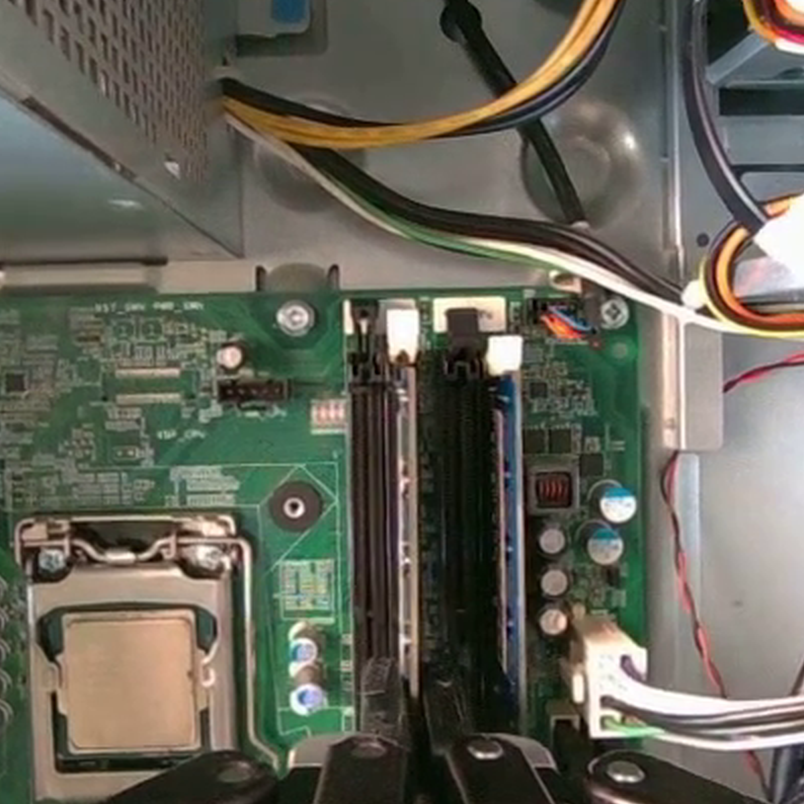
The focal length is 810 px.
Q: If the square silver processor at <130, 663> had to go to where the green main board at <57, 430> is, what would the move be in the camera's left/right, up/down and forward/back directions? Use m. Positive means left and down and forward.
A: 0.018, -0.052, 0.004
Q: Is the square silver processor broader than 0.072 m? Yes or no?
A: No.
